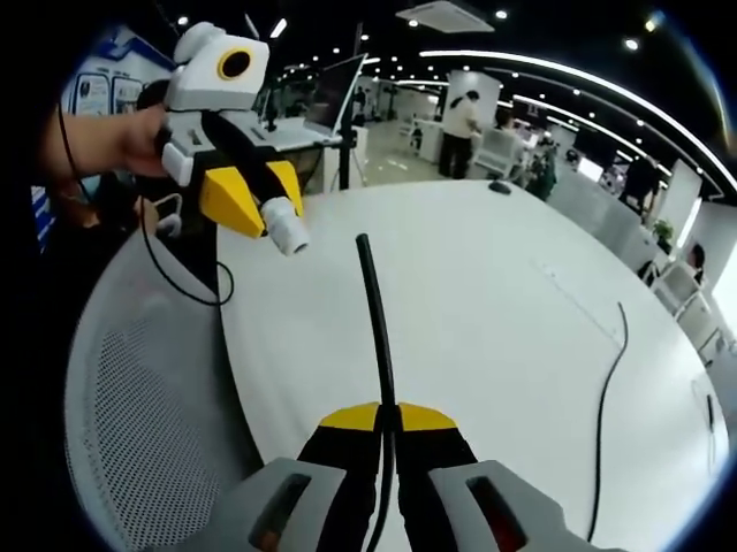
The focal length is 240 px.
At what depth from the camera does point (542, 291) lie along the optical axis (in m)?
0.399

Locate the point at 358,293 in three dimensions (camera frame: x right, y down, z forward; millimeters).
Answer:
(-29, 12, 348)

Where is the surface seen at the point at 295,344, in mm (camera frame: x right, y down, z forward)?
(-100, 71, 275)

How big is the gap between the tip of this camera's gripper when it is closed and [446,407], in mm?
146

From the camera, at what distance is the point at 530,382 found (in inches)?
10.11

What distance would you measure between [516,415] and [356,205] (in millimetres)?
533

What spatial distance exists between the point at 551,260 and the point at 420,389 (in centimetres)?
48.8

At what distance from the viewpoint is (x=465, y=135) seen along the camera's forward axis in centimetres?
276.4

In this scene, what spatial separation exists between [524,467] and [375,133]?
5.376m

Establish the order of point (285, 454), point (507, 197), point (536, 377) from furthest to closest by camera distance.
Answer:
point (507, 197) → point (536, 377) → point (285, 454)

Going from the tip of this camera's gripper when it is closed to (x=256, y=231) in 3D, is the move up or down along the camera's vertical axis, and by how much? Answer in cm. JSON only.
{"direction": "up", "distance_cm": 9.0}

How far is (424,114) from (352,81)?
5163 millimetres

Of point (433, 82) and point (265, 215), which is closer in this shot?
point (265, 215)

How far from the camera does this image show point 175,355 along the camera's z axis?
194 millimetres

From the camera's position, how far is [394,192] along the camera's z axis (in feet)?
2.146

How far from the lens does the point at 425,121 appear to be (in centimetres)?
348.3

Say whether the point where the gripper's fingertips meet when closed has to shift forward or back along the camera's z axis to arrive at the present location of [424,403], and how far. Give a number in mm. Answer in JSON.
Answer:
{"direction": "forward", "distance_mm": 111}

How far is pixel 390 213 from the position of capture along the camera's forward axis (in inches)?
21.60

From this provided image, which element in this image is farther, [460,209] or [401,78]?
[401,78]

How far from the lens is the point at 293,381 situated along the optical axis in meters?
0.239

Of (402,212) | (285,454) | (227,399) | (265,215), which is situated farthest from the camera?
(402,212)

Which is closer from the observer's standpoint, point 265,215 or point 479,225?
point 265,215

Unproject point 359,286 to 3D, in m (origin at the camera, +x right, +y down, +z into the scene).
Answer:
(-0.028, 0.002, 0.359)

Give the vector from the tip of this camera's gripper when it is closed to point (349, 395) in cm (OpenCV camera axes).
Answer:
(-3.5, 5.3, 11.1)

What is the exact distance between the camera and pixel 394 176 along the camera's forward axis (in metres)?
3.051

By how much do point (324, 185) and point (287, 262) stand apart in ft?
5.997

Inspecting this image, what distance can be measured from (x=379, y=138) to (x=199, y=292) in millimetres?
5064
